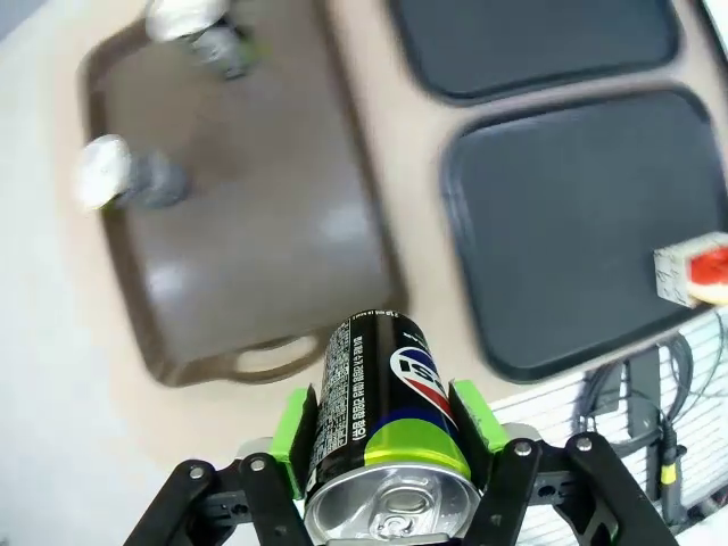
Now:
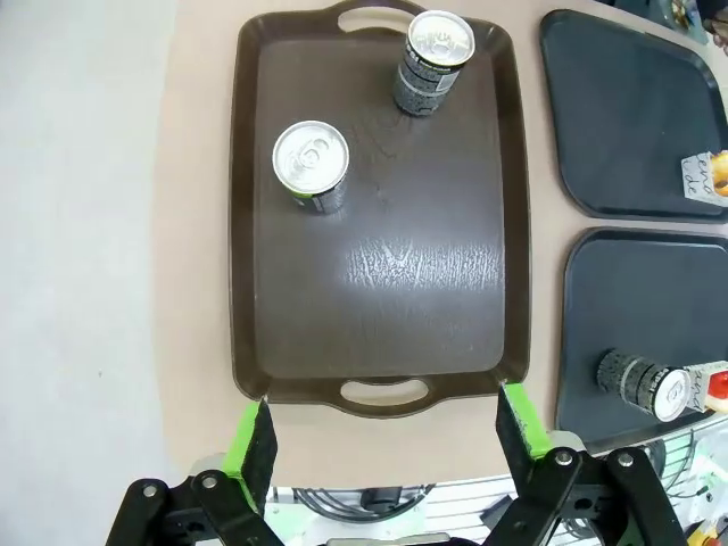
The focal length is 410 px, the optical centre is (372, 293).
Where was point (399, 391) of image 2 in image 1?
[288, 351]
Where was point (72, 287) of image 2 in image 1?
[34, 330]
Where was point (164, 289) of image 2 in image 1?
[88, 311]
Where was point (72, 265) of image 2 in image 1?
[28, 313]
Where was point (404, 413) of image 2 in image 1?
[291, 372]
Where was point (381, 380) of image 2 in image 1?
[270, 344]
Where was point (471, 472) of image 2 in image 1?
hidden
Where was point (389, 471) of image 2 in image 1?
hidden
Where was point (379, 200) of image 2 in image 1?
[217, 173]
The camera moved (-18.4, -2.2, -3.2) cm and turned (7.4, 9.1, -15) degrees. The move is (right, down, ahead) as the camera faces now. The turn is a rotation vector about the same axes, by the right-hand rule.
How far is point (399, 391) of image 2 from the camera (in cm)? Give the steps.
Same point in image 1: (288, 351)
Lens distortion: small
Without the rotation = (288, 351) rotated by (-7.4, -9.1, 15) degrees = (194, 375)
Parallax in x = 194 - 399 = -205 px
Pixels from centre = 194 - 372 = -178 px
Depth = (focal length * move right - pixels from centre * move ahead) / parallax = (410 * (-18.4) - (-178) * (-3.2)) / (-205) = (-7544 - 569.6) / (-205) = -8113.6 / (-205) = 39.6 cm
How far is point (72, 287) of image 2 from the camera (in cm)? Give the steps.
Same point in image 1: (34, 330)
Lens distortion: too large to triangulate
Depth by eye ≈ 37.0 cm
